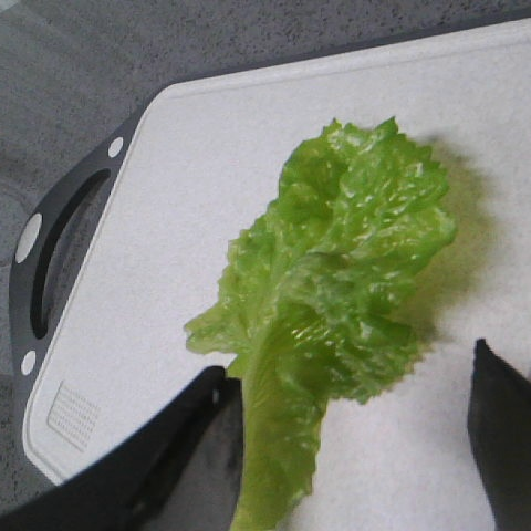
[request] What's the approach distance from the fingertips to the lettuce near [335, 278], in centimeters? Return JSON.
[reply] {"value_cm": 6.6}
